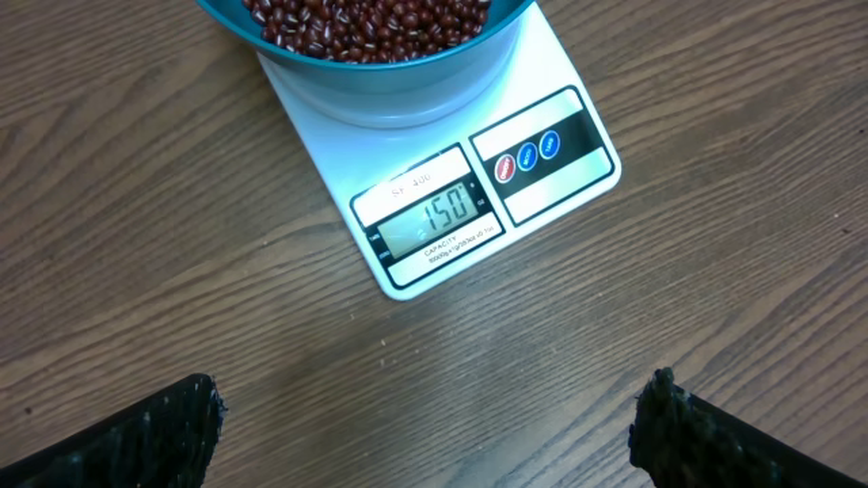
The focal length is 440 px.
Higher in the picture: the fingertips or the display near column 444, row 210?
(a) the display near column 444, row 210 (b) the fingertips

(a) the display near column 444, row 210

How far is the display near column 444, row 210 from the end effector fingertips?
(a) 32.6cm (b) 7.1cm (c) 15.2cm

(c) 15.2cm

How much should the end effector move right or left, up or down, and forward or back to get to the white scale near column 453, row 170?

Right by 1.0cm / up by 0.4cm / forward by 16.0cm.

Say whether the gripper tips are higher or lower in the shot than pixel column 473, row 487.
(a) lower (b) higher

(b) higher

